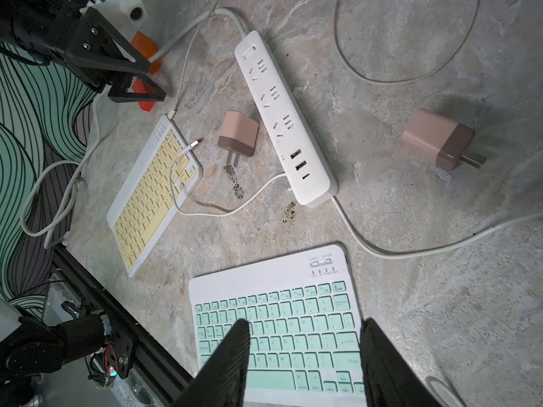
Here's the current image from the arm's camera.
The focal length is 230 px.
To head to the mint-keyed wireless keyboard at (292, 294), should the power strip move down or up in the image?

down

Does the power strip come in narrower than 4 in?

yes

